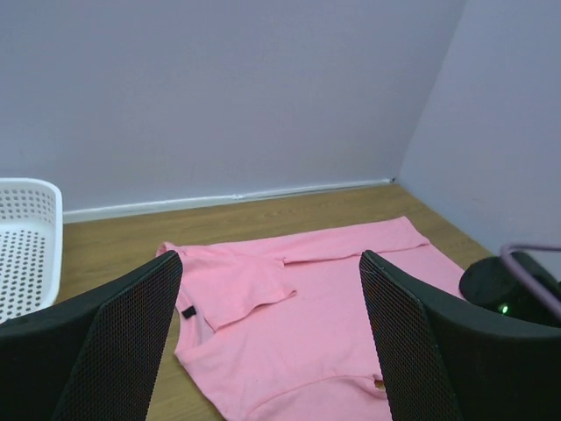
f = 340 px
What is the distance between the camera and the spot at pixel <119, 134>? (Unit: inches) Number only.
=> 25.9
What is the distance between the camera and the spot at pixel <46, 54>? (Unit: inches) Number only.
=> 21.1
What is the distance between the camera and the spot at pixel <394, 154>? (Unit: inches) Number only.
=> 42.0
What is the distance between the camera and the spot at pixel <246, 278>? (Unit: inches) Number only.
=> 24.3
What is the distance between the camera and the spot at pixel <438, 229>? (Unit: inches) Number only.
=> 35.3
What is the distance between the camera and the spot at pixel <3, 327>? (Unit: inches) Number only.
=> 2.8
